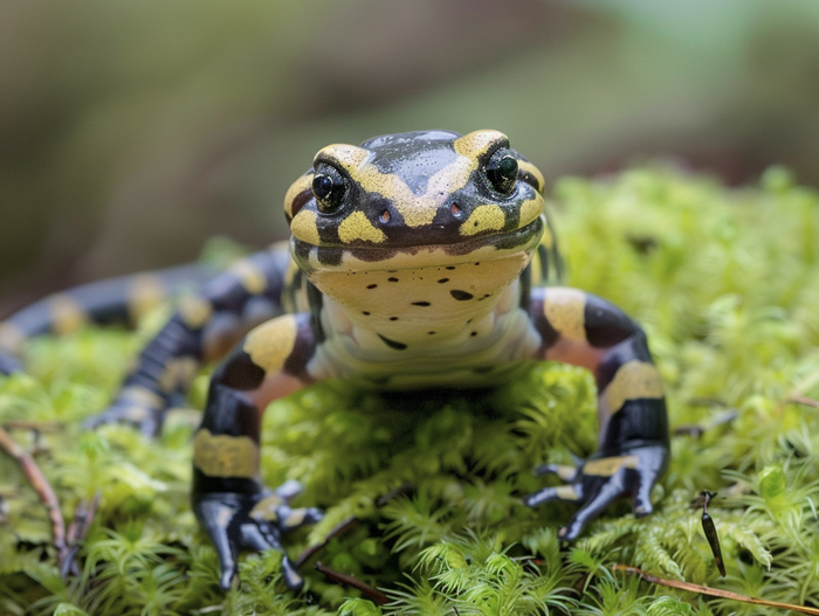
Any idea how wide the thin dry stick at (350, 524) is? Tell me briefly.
1 millimeter, roughly.
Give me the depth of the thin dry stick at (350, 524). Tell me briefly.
103 millimeters, roughly.
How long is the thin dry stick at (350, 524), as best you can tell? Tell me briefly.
That's around 12 millimeters.
